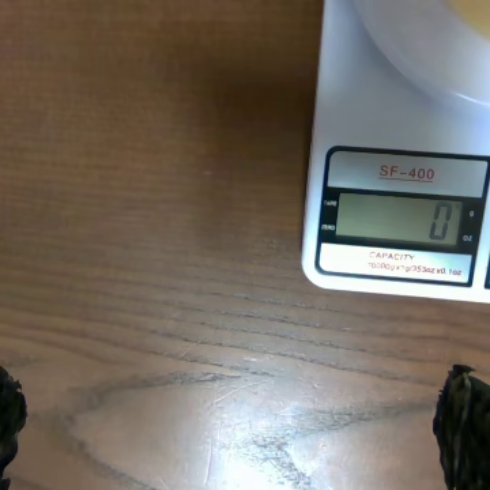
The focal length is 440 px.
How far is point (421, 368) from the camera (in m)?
0.209
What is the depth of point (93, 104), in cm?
21.5
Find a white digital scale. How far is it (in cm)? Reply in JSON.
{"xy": [486, 185], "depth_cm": 18.2}
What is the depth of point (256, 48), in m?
0.206
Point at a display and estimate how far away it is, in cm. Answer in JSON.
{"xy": [411, 219], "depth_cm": 18.7}
